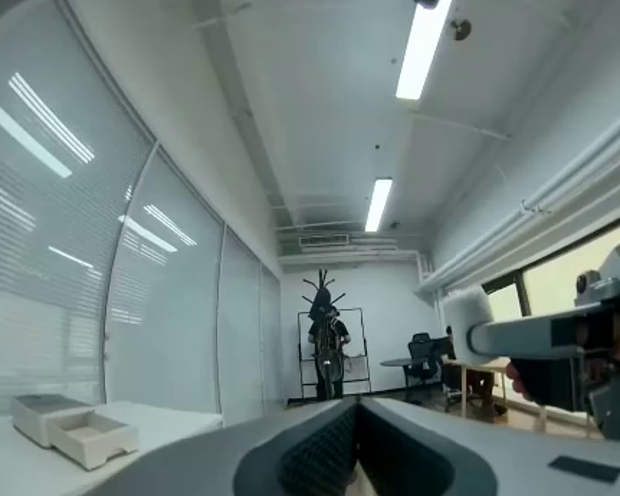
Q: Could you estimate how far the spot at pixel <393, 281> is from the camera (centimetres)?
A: 387.6 cm
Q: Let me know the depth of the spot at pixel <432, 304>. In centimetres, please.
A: 358.6 cm
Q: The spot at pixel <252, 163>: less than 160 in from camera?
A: yes
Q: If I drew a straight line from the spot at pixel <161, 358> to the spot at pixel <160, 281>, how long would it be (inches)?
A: 18.8 in
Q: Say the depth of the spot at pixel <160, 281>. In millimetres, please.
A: 1292 mm
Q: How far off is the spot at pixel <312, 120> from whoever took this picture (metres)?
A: 2.336 m
